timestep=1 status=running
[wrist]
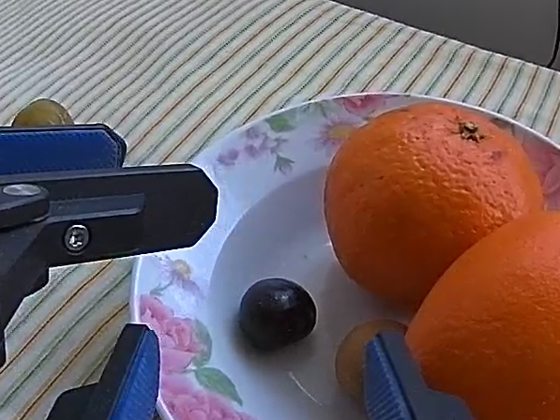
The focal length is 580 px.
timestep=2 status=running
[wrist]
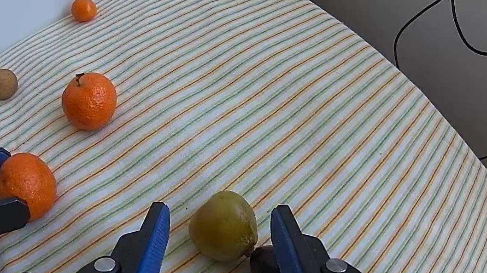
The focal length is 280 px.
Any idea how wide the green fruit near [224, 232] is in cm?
3.2 cm
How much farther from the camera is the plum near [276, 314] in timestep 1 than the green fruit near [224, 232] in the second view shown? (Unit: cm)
5.6 cm
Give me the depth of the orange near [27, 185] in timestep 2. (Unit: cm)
12.5 cm
